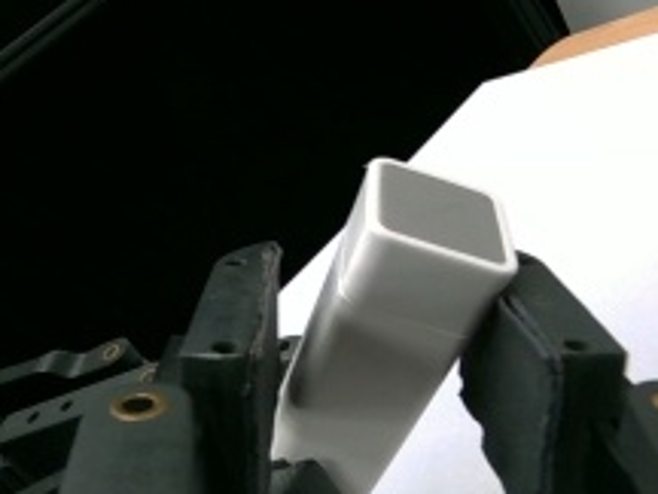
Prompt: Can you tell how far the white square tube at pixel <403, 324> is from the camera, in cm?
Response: 9.0 cm

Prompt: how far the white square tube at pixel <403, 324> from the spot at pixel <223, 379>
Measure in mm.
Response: 29 mm

